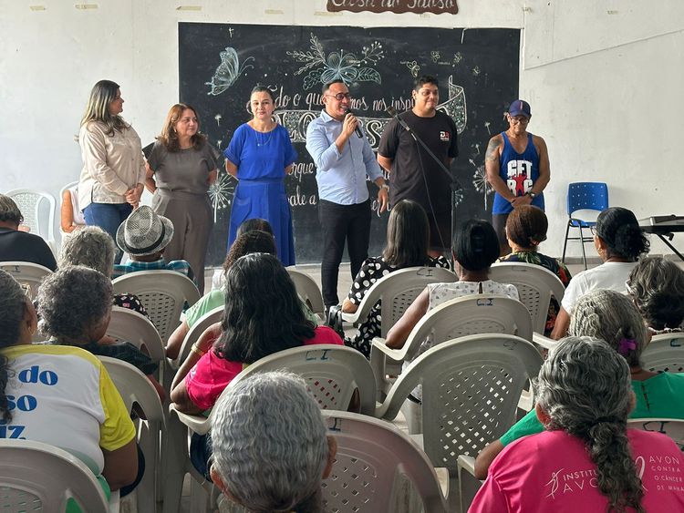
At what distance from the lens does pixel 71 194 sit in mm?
6109

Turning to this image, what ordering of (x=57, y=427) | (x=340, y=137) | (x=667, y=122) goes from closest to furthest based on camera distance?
(x=57, y=427) → (x=340, y=137) → (x=667, y=122)

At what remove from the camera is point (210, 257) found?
7.74 m

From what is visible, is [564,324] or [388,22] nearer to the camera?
[564,324]

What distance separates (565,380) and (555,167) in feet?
23.0

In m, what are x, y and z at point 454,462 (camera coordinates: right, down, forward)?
(0.35, 0.64, 2.72)

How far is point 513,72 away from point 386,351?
5.46m

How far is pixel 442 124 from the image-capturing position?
19.7ft

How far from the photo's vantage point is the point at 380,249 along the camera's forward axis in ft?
26.9

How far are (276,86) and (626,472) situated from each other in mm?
6505

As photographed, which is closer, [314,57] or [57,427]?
[57,427]

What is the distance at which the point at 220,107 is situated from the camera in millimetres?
7582

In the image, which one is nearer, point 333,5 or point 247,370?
point 247,370

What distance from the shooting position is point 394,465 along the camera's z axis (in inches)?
71.5

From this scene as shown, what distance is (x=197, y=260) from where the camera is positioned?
228 inches

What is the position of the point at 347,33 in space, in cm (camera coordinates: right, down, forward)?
(4, -197, 775)

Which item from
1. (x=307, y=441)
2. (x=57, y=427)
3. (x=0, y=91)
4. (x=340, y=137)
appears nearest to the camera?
(x=307, y=441)

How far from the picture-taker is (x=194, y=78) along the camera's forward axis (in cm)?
748

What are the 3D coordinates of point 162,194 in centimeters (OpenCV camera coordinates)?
(-116, -40, 570)

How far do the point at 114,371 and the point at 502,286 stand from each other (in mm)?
1590

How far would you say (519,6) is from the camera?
8047mm

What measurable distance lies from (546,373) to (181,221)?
4306 millimetres

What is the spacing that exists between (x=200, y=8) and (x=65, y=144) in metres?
1.61
